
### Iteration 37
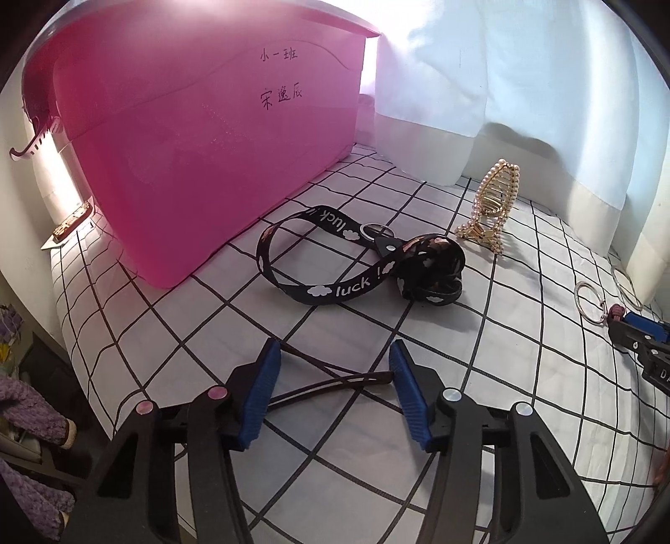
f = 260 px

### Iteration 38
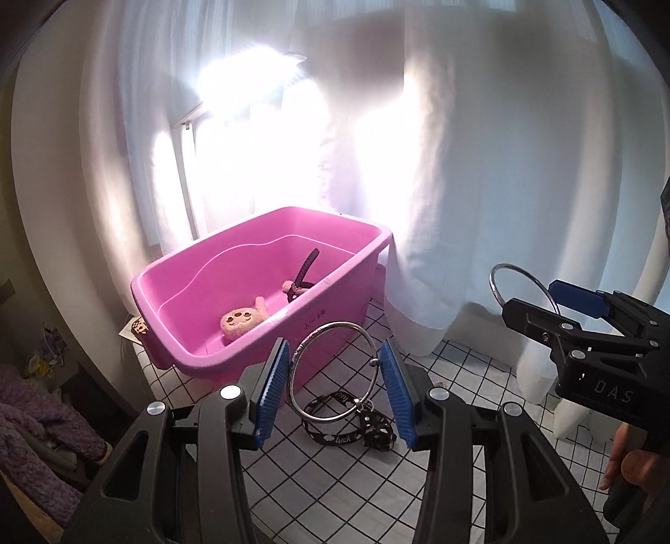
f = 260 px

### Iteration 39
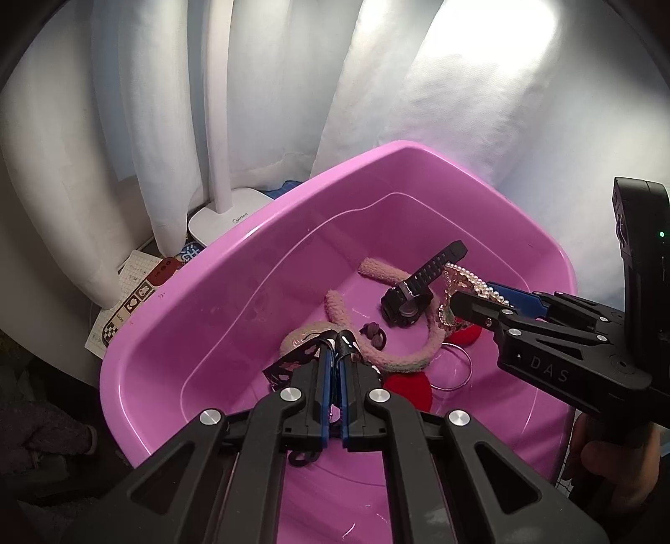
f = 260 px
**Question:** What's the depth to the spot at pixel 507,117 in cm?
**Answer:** 17.0

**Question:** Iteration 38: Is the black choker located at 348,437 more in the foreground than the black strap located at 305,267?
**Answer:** yes

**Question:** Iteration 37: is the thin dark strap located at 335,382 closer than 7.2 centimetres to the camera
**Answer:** no

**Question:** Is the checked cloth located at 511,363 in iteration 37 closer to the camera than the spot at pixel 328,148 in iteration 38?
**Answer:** yes

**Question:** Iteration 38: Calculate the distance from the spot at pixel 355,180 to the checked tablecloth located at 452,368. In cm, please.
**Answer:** 38.4

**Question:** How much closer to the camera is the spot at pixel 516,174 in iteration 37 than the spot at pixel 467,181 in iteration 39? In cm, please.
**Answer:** 11.7

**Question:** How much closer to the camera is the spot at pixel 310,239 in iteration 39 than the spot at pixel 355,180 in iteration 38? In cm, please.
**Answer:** 25.5

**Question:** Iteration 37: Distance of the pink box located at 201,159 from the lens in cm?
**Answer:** 12.6

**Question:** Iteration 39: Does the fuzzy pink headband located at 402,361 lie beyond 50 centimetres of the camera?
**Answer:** no

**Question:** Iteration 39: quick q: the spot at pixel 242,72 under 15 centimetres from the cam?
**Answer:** no

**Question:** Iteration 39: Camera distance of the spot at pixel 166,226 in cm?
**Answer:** 28.3

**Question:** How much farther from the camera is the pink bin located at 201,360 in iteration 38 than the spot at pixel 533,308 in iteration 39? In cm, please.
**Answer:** 4.3

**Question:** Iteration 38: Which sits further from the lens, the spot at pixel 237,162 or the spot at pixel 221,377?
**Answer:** spot at pixel 237,162

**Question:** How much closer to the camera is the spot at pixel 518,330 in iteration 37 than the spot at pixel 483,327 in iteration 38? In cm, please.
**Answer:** 26.9

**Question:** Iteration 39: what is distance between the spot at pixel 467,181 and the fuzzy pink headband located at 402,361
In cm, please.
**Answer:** 21.3

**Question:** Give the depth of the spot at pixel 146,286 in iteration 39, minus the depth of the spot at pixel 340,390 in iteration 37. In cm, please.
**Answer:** 17.2

